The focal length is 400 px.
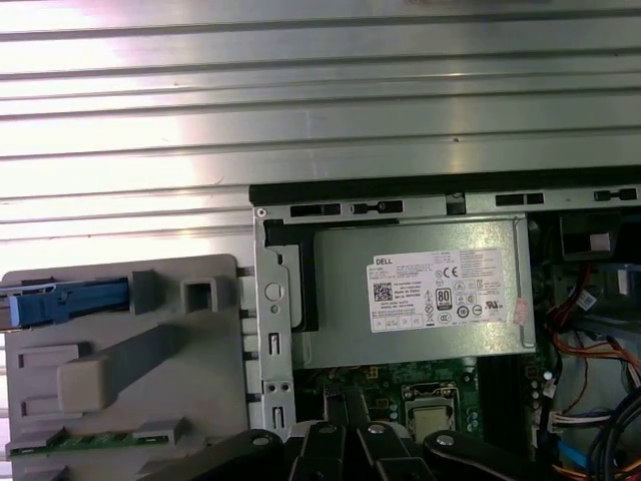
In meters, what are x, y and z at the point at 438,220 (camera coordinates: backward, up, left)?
(-0.219, 0.014, -0.065)

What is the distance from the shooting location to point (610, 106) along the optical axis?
15.47 inches

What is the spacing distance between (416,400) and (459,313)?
16.7 cm

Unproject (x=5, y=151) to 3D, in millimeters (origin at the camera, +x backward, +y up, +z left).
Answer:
(-377, 90, 304)

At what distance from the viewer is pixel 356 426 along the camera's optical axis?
121 mm

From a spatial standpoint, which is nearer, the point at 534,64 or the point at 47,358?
the point at 47,358

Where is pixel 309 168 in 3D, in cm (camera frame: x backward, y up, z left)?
(-38.2, 7.4, 1.1)

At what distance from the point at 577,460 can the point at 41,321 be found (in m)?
0.402

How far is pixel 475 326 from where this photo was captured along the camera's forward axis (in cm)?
22.1

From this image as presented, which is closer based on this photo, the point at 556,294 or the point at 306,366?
the point at 306,366

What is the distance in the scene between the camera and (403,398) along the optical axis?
0.354 metres

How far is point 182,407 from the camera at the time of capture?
366 mm

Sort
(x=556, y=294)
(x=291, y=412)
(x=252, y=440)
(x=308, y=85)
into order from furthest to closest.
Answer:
(x=308, y=85) → (x=556, y=294) → (x=291, y=412) → (x=252, y=440)

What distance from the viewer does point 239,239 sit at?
0.378 m

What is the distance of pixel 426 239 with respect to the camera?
8.74 inches

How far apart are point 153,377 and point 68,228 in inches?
6.43

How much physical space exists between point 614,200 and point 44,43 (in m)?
0.492

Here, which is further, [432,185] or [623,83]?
[623,83]

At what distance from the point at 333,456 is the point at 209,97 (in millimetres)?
365

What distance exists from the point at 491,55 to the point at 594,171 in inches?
9.06

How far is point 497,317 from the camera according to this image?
0.727 ft

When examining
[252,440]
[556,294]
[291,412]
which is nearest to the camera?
[252,440]

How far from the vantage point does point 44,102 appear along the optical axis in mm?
379
